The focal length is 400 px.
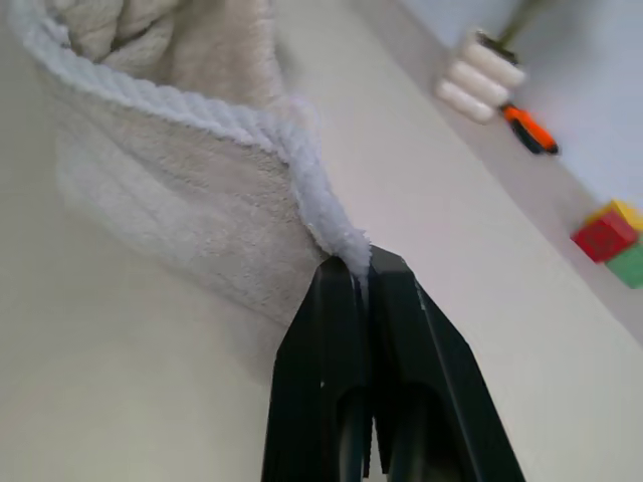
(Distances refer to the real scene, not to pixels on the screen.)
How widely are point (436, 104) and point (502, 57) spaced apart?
91mm

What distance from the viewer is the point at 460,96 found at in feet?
1.632

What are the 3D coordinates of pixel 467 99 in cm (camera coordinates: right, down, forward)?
(19.1, -17.8, 49.8)

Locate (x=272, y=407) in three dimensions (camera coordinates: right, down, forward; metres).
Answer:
(-0.007, 0.025, 0.060)

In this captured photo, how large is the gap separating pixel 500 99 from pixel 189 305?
470mm

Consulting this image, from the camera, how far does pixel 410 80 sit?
50.1 cm

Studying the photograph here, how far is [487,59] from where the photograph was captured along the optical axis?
18.28 inches

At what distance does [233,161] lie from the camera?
0.299ft

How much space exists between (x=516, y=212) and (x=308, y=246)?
0.375m

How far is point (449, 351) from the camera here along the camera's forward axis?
0.208 feet

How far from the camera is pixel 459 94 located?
497mm

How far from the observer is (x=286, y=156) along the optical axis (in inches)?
3.32

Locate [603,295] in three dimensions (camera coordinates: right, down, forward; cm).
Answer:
(27.7, 5.3, 37.9)

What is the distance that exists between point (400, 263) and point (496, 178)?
0.409m

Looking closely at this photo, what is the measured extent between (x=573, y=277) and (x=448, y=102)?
261 mm

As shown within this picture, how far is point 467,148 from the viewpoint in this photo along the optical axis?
45.2 centimetres

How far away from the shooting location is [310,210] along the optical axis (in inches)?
3.16

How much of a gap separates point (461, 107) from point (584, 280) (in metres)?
0.254
